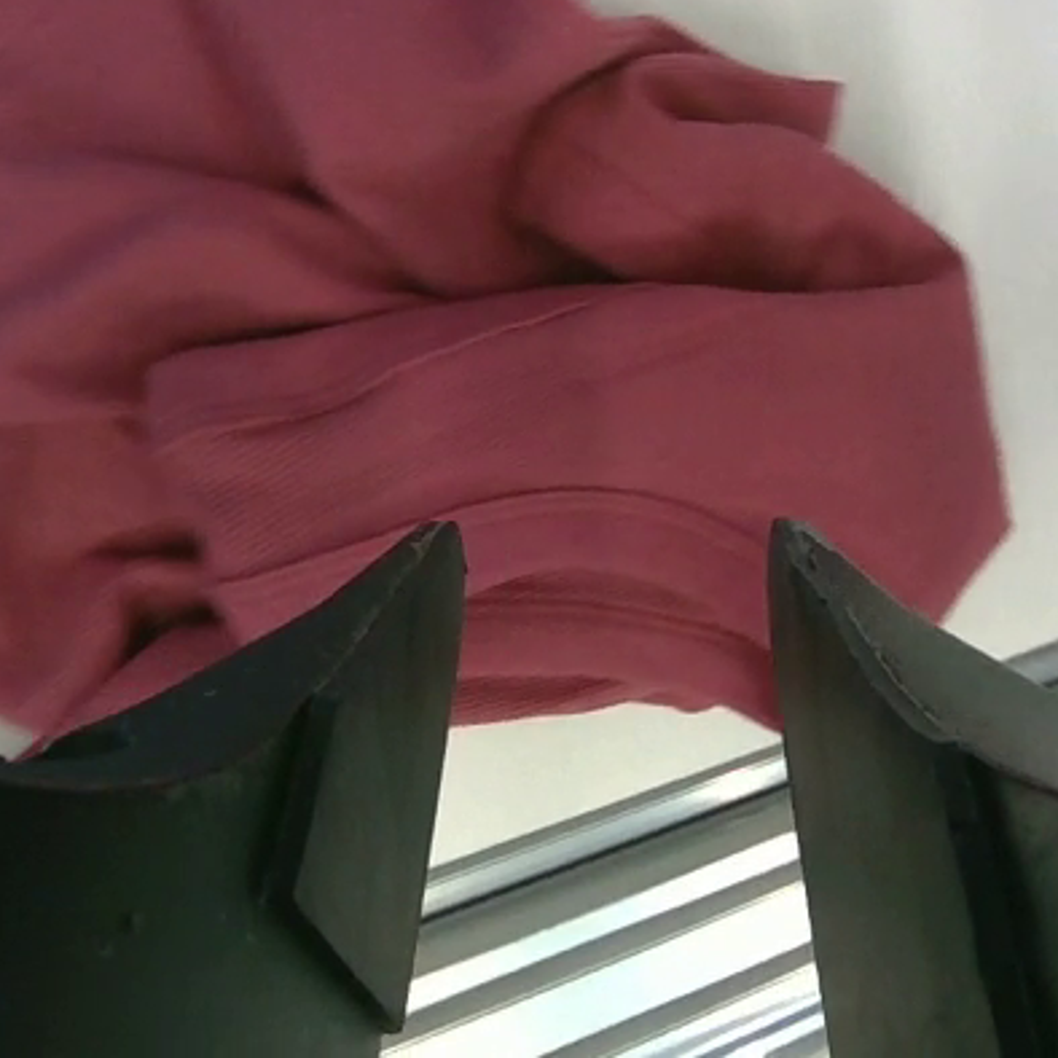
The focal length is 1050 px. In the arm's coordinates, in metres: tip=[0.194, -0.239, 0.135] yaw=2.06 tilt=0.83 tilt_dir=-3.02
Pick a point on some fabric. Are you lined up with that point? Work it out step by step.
Fabric: at (283, 237)
Spot straight below the gripper: (469, 459)
Error right in the image ≈ -0.038 m
Error up in the image ≈ 0.048 m
Image right, in the arm's axes = (cos(yaw), sin(yaw)) = (cos(2.06), sin(2.06)) = (-0.470, 0.883)
Image up, in the arm's axes = (-sin(yaw), cos(yaw)) = (-0.883, -0.470)
Move = error right × image right + error up × image up = -0.038 × (-0.470, 0.883) + 0.048 × (-0.883, -0.470) = (-0.025, -0.056) m
Target = tip + move = (0.194, -0.239) + (-0.025, -0.056) = (0.169, -0.295) m
Length of the move = √((-0.025)² + (-0.056)²) = 0.061 m
Lined up (within 0.02 m)? 0.061 ≥ 0.02, so no
